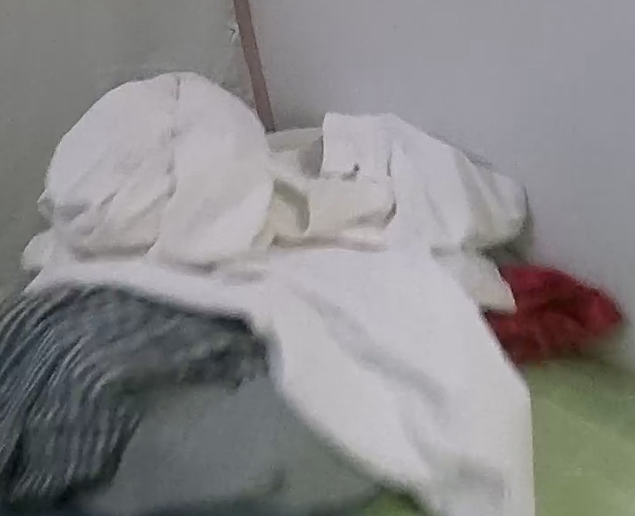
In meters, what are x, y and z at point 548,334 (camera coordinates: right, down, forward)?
(0.156, 0.048, 0.430)

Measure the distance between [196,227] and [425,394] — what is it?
0.164 meters

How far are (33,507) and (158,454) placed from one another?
0.107m

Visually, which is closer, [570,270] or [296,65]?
[570,270]

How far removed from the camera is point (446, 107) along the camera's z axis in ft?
1.560

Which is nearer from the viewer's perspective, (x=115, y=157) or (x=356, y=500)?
(x=356, y=500)

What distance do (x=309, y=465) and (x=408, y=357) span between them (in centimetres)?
7.3

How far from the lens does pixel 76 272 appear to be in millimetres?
389

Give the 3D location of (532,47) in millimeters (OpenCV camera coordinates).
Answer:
(131, -138, 393)

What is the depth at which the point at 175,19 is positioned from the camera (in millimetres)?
602

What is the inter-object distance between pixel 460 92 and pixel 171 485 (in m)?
0.324

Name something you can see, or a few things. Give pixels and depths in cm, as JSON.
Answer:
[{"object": "crumpled white shirt", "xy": [342, 284], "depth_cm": 35.3}]

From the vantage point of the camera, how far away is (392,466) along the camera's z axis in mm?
315

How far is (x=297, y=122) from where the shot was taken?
0.635 meters

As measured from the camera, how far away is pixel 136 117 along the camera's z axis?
1.578 ft

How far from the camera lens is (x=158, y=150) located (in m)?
0.443

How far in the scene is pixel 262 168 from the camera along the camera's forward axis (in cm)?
41.8

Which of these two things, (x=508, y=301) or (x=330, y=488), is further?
(x=508, y=301)
